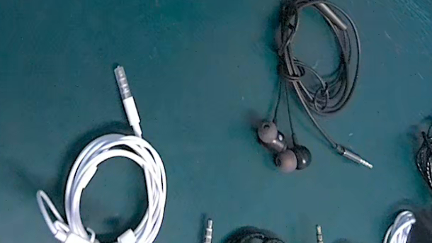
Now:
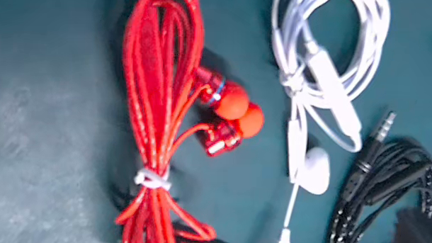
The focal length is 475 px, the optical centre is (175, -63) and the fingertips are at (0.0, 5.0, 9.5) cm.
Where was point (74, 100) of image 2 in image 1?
out of view
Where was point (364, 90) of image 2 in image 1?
[159, 230]
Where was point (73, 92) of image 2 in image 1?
out of view
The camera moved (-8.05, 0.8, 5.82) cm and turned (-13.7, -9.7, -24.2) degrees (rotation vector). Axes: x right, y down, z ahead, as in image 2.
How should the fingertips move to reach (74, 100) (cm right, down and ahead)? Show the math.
Match in image 1: out of view, so can't triangulate
Depth by eye ≈ 14.3 cm
Right of the camera ≈ -3.0 cm
Down from the camera ≈ 4.6 cm
Offset = (right, down, depth) - fingertips = (-3.0, 4.6, 14.3) - (0.0, 5.0, 9.5) = (-3.0, -0.4, 4.8) cm
Is that point where the fingertips would close? no
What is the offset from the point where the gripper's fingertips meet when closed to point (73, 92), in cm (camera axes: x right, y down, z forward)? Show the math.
Match in image 1: out of view, so can't triangulate
Depth by eye ≈ 14.3 cm
Right of the camera ≈ -3.1 cm
Down from the camera ≈ 4.3 cm
Offset = (right, down, depth) - fingertips = (-3.1, 4.3, 14.3) - (0.0, 5.0, 9.5) = (-3.1, -0.7, 4.8) cm
Is that point where the fingertips would close? no
